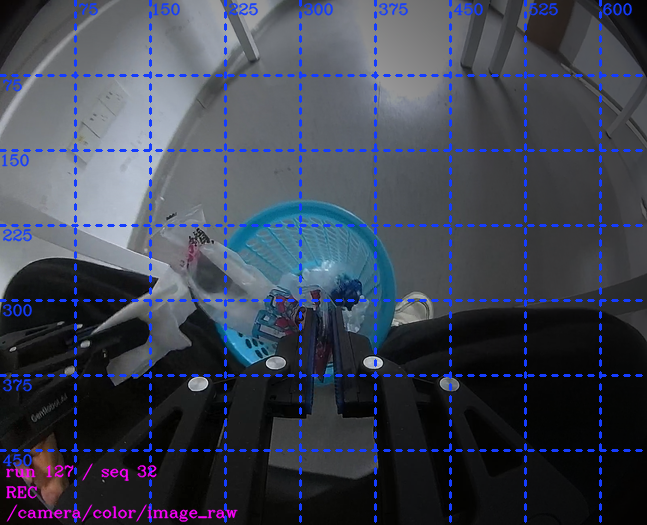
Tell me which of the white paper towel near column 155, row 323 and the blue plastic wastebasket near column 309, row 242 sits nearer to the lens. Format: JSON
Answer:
{"answer": "white paper towel"}
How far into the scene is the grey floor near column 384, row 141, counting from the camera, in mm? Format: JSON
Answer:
{"answer_mm": 651}
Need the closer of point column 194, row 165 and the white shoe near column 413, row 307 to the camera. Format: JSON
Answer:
{"answer": "white shoe near column 413, row 307"}
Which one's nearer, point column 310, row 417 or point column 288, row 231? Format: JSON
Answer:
{"answer": "point column 288, row 231"}
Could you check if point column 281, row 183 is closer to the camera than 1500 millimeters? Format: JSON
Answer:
{"answer": true}
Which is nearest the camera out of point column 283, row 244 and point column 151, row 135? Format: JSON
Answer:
{"answer": "point column 283, row 244"}
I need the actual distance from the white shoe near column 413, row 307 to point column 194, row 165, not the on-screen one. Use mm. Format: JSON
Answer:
{"answer_mm": 797}
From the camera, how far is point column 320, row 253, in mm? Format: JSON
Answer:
{"answer_mm": 510}
